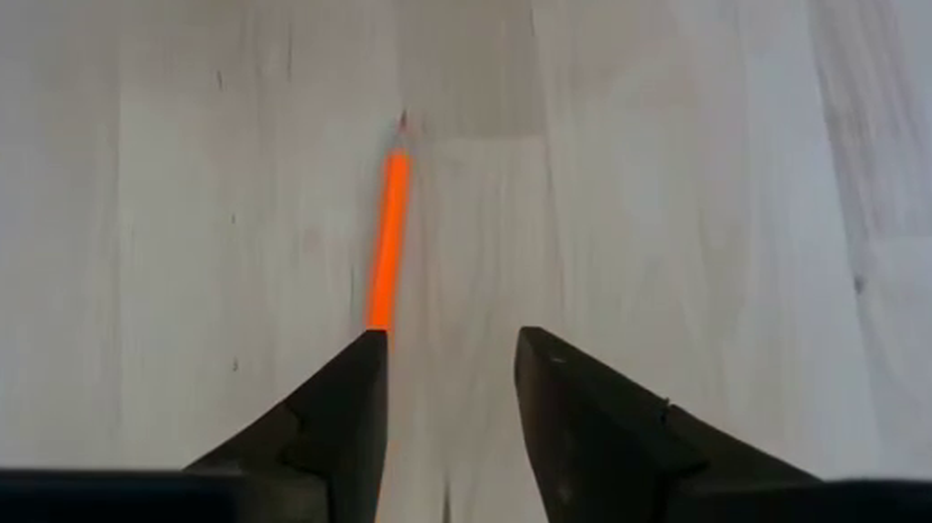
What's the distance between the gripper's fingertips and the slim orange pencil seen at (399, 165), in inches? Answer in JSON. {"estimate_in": 3.6}
